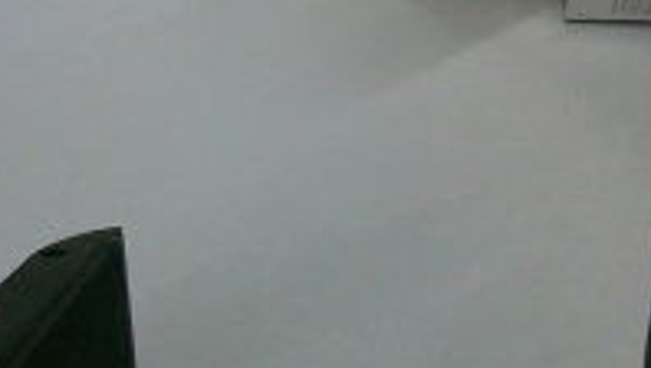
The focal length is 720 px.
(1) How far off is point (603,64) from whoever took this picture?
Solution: The depth is 232 mm.
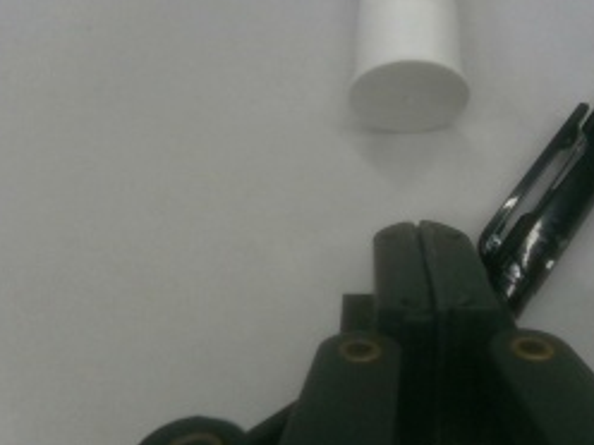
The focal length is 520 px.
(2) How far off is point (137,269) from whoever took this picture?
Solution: The depth is 135 mm.
